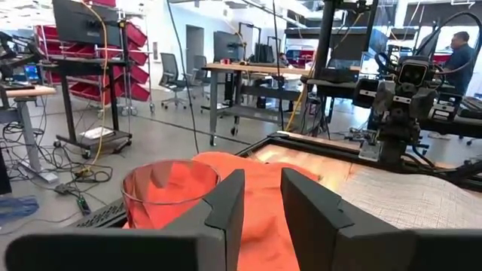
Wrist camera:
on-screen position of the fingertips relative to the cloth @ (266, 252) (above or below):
above
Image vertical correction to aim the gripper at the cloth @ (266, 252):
down
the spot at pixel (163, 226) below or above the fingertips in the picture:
below
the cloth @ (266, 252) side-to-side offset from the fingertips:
right: 2.5 centimeters
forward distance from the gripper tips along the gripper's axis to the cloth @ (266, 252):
18.4 centimeters
